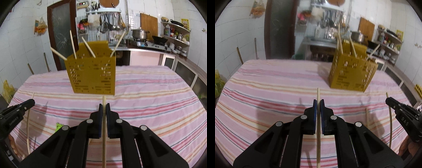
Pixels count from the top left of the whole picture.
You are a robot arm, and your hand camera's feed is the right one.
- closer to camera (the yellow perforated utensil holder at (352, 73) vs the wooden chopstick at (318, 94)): wooden chopstick
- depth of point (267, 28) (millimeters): 1022
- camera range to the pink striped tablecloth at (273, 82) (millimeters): 244
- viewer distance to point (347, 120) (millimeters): 183
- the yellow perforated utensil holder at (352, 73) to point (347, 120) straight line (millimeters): 145
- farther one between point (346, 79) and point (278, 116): point (346, 79)
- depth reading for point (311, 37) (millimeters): 1226
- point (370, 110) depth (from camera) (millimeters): 212
